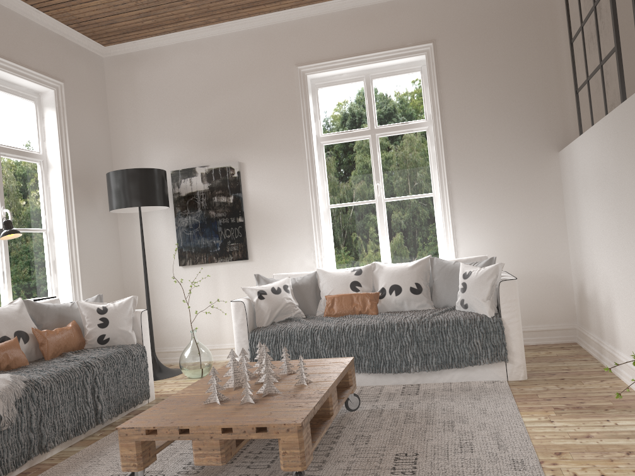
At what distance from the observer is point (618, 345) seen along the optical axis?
3.38 meters

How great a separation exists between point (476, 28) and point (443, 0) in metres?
0.37

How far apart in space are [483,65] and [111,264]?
3.78 m

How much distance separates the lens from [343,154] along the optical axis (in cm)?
514

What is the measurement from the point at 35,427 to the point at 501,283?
9.02 feet

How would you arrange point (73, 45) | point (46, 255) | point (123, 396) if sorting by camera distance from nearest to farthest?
1. point (123, 396)
2. point (46, 255)
3. point (73, 45)

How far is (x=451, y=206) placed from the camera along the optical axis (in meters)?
4.72

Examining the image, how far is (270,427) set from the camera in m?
2.10

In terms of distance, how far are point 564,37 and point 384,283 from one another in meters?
2.49

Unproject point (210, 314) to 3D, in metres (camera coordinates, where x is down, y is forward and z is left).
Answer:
(0.72, 5.22, 1.00)

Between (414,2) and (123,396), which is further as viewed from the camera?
(414,2)

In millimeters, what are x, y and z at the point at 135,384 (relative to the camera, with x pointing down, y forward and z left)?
(963, 3676, 1195)

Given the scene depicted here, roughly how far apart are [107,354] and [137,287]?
1.98 m

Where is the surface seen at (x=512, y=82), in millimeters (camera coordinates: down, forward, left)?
(-1276, 4606, -1608)

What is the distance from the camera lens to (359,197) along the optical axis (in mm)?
5113

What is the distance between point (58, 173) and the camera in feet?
15.6

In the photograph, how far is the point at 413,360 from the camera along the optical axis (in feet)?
11.9

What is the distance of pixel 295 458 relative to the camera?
2078 millimetres

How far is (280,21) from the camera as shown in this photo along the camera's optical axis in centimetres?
506

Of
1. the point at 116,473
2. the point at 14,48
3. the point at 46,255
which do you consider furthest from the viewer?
the point at 46,255

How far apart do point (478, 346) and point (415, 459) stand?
1316mm

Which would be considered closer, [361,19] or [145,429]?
[145,429]

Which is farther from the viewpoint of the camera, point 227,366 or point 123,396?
point 123,396
